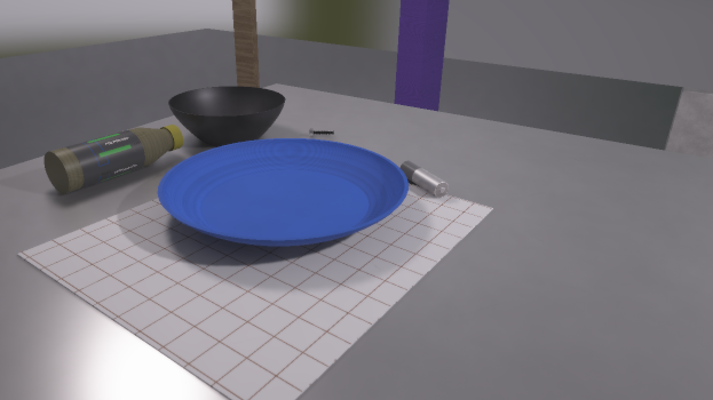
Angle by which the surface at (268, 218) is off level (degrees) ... 0°
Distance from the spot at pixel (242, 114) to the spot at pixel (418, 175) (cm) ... 31 cm
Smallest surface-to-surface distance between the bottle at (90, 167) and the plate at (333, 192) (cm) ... 6 cm
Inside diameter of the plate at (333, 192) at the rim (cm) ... 23 cm
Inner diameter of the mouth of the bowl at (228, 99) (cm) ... 15 cm
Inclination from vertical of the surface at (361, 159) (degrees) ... 50°
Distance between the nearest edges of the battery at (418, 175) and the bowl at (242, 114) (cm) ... 18 cm
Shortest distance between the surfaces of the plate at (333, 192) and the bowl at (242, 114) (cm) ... 4 cm
